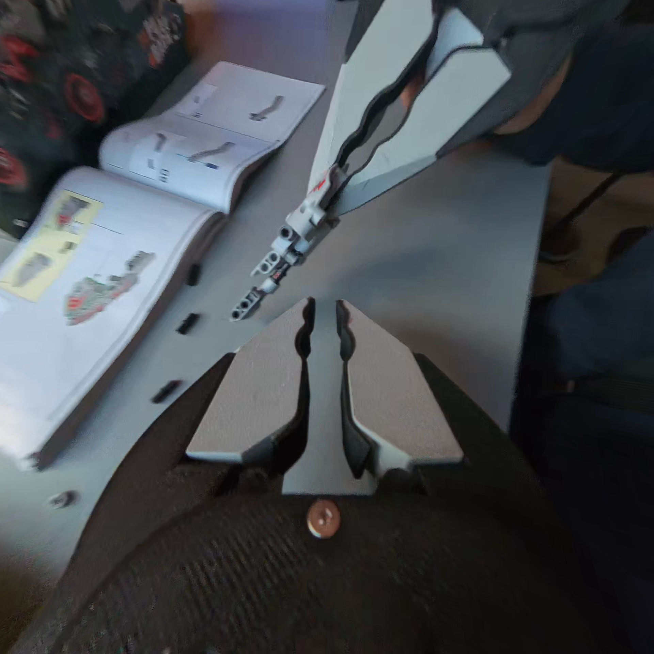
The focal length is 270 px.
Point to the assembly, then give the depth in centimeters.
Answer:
(283, 247), 14.5 centimeters

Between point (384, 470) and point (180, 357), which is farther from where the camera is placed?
point (180, 357)

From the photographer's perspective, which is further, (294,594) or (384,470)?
(384,470)

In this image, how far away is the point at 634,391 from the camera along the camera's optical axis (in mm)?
139

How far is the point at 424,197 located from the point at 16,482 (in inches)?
12.80

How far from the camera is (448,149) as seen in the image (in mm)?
131

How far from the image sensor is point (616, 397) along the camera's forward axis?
0.474 ft

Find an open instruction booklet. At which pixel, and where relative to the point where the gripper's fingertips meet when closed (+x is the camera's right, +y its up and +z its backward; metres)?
(106, 283), offset (-0.152, 0.015, -0.037)

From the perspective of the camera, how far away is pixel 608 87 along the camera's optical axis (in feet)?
0.649

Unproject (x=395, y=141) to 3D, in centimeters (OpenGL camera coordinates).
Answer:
(3.3, 9.0, -13.4)

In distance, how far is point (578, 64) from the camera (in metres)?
0.203

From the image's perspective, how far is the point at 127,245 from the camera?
7.69 inches

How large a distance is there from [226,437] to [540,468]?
0.176 meters

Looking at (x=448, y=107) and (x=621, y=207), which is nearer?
(x=448, y=107)

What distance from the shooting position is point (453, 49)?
0.395 ft

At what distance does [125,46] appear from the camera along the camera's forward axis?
237mm

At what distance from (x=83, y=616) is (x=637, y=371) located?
0.221m

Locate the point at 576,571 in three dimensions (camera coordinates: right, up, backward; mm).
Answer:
(43, -42, -47)

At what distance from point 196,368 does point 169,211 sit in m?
0.120
